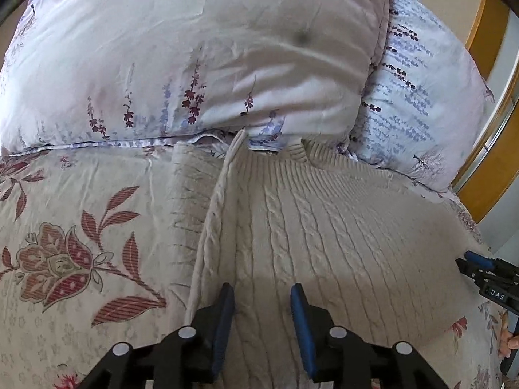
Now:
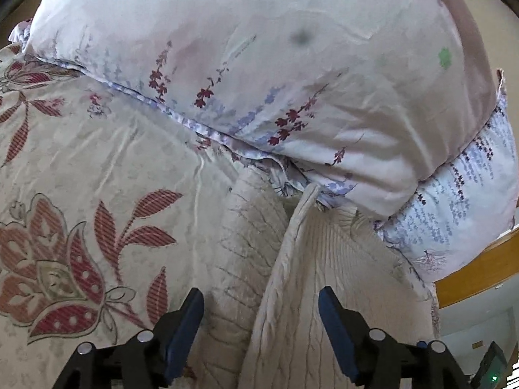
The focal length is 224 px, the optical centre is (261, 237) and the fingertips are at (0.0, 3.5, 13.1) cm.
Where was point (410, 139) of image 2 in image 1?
[303, 56]
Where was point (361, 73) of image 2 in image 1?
[213, 36]
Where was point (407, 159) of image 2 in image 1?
[321, 75]
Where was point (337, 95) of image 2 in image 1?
[210, 61]
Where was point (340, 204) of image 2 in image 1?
[285, 142]
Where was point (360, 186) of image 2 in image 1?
[290, 117]
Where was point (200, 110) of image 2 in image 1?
[133, 129]
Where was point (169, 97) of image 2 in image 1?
[110, 132]
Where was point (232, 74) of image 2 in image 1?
[135, 94]
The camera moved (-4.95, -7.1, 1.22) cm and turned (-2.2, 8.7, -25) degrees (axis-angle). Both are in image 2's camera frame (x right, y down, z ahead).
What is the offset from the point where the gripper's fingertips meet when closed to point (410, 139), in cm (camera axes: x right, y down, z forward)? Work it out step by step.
Match in image 1: (303, 56)
Lens distortion: too large to triangulate
Depth by eye ≈ 16.9 cm
Right of the camera ≈ 14.7 cm
Down from the camera ≈ -9.6 cm
Offset = (right, down, depth) − fingertips = (14.7, -9.6, 16.9) − (0.0, 3.5, 13.1) = (14.7, -13.1, 3.8) cm
Is that point where the fingertips would close? no
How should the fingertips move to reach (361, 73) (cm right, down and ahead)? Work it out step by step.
Match in image 1: (213, 36)
Lens distortion: too large to triangulate
Depth by eye ≈ 11.2 cm
Right of the camera ≈ 6.9 cm
Down from the camera ≈ -11.3 cm
Offset = (right, down, depth) − fingertips = (6.9, -11.3, 11.2) − (0.0, 3.5, 13.1) = (6.9, -14.8, -1.9) cm
Is that point where the fingertips would close? no
